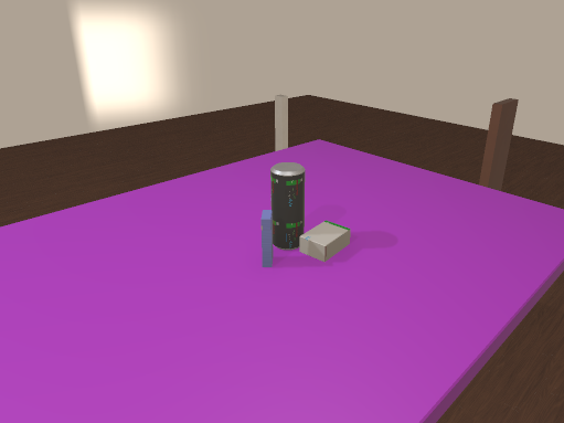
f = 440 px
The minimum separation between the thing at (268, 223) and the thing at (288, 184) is 0.9 inches.
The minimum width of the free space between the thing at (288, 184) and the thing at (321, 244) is 0.2 inches.
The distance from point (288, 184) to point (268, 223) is 2.7 inches.
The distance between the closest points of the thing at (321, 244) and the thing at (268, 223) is 1.7 inches.
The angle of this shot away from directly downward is 64°.
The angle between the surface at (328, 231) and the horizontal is 0°.
